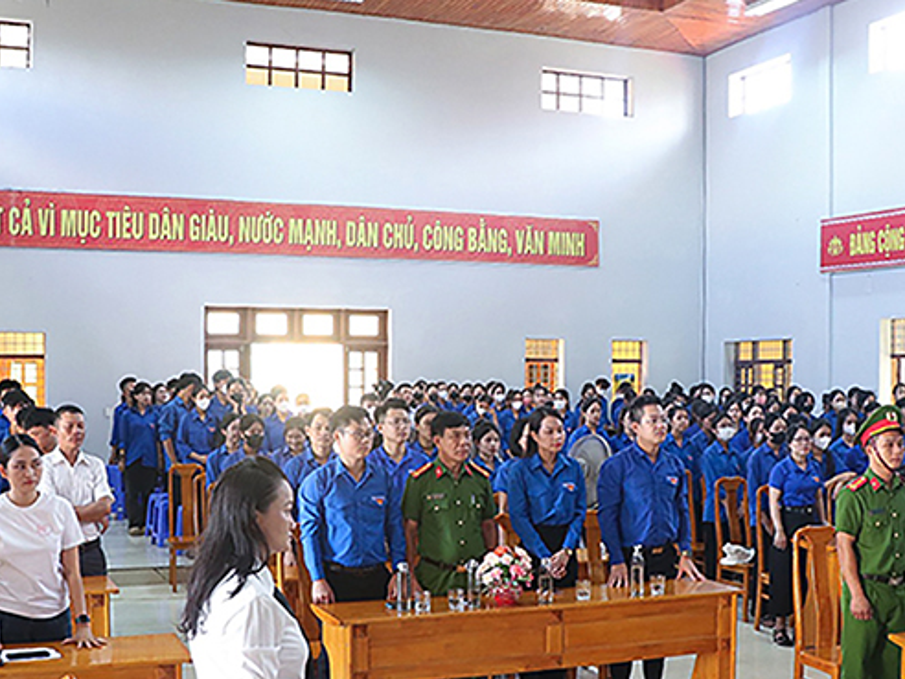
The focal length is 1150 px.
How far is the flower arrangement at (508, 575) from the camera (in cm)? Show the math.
Edges: (504, 545), (504, 605)
Real size ≈ 28.9 cm
Size in pixels = 605 - 545 = 60 px
Distance from the camera = focal length * real size / size in pixels = 1150 * 28.9 / 60 = 553.9 cm
